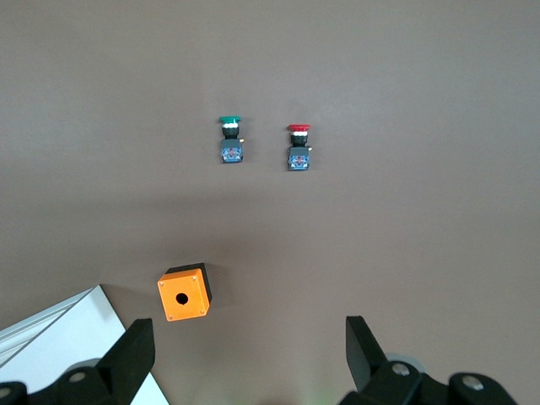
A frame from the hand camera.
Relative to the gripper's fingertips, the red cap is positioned 5.5 centimetres to the right, 14.4 centimetres up and 41.5 centimetres forward.
